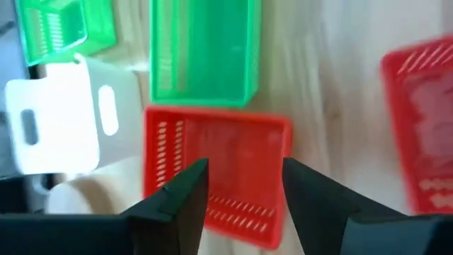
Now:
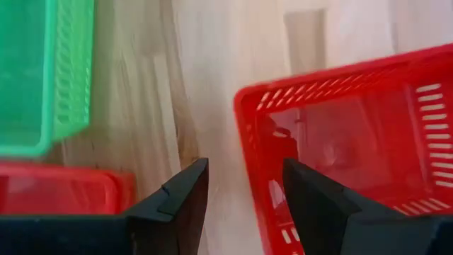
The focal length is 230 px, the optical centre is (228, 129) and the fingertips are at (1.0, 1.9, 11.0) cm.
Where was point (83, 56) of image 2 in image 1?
[257, 40]
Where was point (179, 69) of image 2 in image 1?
[325, 41]
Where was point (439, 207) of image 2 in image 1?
out of view
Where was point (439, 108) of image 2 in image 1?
out of view
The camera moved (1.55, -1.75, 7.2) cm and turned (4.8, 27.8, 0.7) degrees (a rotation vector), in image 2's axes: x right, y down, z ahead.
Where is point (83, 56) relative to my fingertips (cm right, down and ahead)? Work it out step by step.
Match in image 1: (257, 40)
Lens distortion: small
Corrected for the turn = (257, 40) rotated by (-4.8, -27.8, -0.7) degrees = (141, 58)
Shift in x = 141 - 83 = 58 px
Pixels from centre = 141 - 228 = -87 px
Depth = (focal length · move right - pixels from centre · move ahead) / shift = (230 · 1.55 - (-87) · 7.2) / 58 = (356.5 - (-626.4)) / 58 = 982.9 / 58 = 16.9 cm
Right of the camera = (x - centre x) · depth / focal length = (83 - 228) · 16.9 / 230 = -10.7 cm
Down from the camera = (y - centre y) · depth / focal length = (56 - 129) · 16.9 / 230 = -5.4 cm
Offset = (right, down, depth) - fingertips = (-10.7, -5.4, 16.9) - (1.0, 1.9, 11.0) = (-11.7, -7.3, 5.9) cm
Between the fingers? no
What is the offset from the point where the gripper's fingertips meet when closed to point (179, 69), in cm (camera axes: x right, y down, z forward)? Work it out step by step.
Match in image 1: (325, 41)
Lens distortion: small
Corrected for the turn = (325, 41) rotated by (-4.8, -27.8, -0.7) degrees = (206, 68)
Shift in x = 206 - 179 = 27 px
Pixels from centre = 206 - 228 = -22 px
Depth = (focal length · move right - pixels from centre · move ahead) / shift = (230 · 1.55 - (-22) · 7.2) / 27 = (356.5 - (-158.4)) / 27 = 514.9 / 27 = 19.1 cm
Right of the camera = (x - centre x) · depth / focal length = (179 - 228) · 19.1 / 230 = -4.1 cm
Down from the camera = (y - centre y) · depth / focal length = (69 - 129) · 19.1 / 230 = -5.0 cm
Offset = (right, down, depth) - fingertips = (-4.1, -5.0, 19.1) - (1.0, 1.9, 11.0) = (-5.1, -6.9, 8.1) cm
Between the fingers? no
